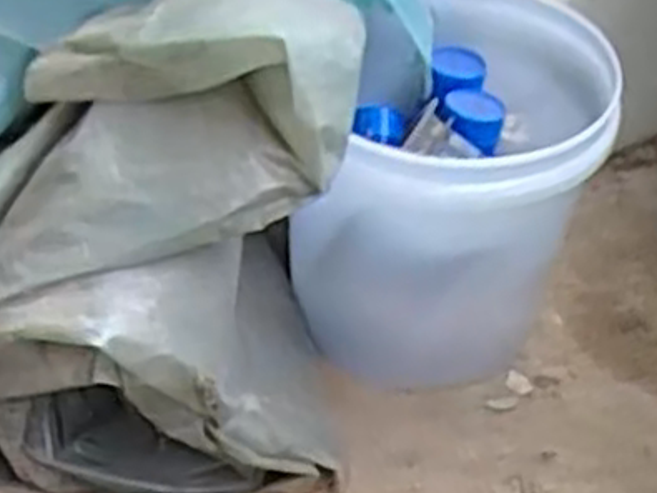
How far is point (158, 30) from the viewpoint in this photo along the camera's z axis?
685 millimetres

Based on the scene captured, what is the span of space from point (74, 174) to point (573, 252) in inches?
18.84

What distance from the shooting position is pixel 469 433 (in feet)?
2.876

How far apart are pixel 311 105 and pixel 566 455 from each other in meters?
0.366

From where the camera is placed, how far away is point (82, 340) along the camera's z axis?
0.648 meters

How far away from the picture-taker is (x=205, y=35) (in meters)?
0.666

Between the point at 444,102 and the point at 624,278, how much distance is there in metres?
0.263

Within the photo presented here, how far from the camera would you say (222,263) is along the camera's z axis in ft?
2.307

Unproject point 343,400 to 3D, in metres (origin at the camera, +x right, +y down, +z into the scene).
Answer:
(0.011, 0.118, 0.878)

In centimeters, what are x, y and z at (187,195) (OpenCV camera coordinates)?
(-8.2, -2.9, 67.3)

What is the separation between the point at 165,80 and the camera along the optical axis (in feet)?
2.276

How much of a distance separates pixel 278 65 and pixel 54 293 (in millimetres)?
182

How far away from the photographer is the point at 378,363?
2.914ft

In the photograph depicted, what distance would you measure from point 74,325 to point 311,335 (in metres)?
0.292

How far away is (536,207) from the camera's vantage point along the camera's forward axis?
30.35 inches

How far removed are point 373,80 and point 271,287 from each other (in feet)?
0.572

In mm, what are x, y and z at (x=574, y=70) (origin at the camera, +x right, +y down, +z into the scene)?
(184, -129, 900)

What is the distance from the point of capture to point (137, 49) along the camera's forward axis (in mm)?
693
